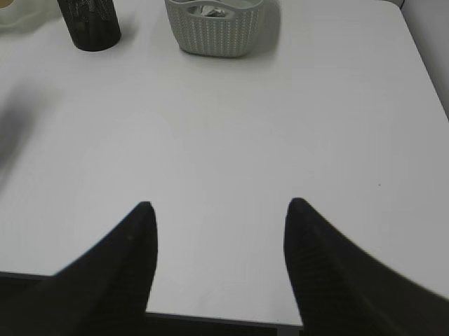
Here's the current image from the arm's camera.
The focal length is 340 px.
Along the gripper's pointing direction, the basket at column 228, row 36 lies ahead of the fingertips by 42.1 centimetres.
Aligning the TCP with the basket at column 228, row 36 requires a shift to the right.
